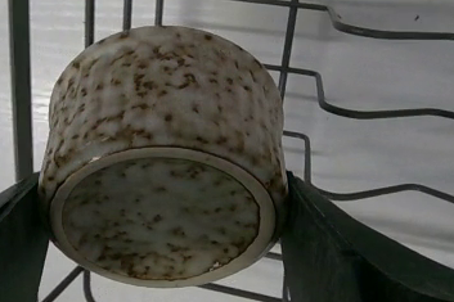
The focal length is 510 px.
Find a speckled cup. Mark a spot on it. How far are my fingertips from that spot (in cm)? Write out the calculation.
Where the fingertips would meet: pixel (163, 187), depth ≈ 14.9 cm
Speckled cup: pixel (162, 188), depth ≈ 12.3 cm
Forward = object depth − fingertip depth = 12.3 − 14.9 = -2.6 cm
Right of the fingertips ≈ 0.1 cm
Down from the fingertips ≈ -0.3 cm
Straight-line distance = √(forward² + right² + down²) = √((-2.6)² + 0.1² + (-0.3)²) = 2.6 cm
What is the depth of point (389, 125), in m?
0.25
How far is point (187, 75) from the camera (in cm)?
12.5
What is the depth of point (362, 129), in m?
0.26
